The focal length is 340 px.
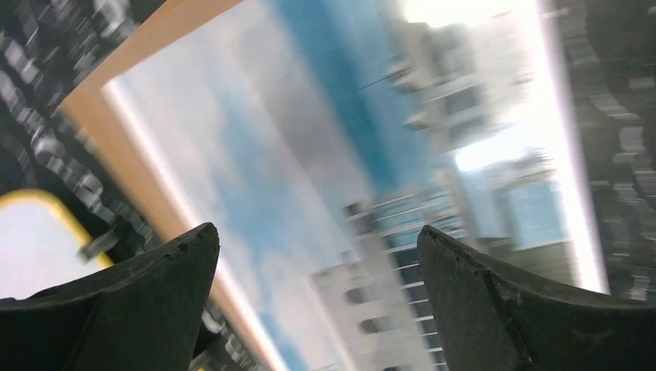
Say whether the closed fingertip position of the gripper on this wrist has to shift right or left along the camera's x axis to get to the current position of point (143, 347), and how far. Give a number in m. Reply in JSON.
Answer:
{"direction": "left", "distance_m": 0.044}

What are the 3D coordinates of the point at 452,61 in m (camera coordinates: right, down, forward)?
(0.081, -0.079, 0.206)

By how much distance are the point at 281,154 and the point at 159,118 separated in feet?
0.336

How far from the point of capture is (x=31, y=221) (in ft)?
0.931

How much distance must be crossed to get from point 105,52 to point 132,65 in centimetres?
2.4

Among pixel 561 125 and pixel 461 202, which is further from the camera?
pixel 461 202

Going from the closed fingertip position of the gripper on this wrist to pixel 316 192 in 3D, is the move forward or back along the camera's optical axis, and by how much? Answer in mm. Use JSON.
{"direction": "forward", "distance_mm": 111}

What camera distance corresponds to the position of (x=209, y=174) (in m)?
0.273

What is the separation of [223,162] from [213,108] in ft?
0.140

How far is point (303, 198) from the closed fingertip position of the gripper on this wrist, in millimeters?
116

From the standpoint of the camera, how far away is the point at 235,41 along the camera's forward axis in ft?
0.748

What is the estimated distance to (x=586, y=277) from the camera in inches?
9.51

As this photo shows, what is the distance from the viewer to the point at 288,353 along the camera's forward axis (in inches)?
13.34

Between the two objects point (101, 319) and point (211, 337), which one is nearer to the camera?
point (101, 319)

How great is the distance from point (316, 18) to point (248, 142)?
0.099 m

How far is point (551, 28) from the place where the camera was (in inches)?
7.51

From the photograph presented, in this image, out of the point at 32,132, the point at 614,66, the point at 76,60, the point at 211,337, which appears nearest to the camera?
the point at 614,66

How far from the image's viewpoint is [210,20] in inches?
8.92

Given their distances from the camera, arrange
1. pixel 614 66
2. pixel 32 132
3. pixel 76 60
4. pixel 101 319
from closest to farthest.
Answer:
pixel 101 319, pixel 614 66, pixel 76 60, pixel 32 132

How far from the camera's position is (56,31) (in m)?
0.255

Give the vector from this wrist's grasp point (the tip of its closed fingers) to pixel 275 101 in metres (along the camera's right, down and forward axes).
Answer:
(-0.031, -0.080, 0.089)

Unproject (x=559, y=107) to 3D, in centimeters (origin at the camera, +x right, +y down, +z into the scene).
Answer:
(14.7, -5.1, 20.4)

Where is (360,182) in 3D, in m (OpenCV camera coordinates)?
(0.029, -0.005, 0.249)

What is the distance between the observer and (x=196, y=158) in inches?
10.64

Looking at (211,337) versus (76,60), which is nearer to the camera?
(76,60)

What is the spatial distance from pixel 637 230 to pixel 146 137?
0.368m

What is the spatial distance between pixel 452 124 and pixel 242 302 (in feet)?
0.808
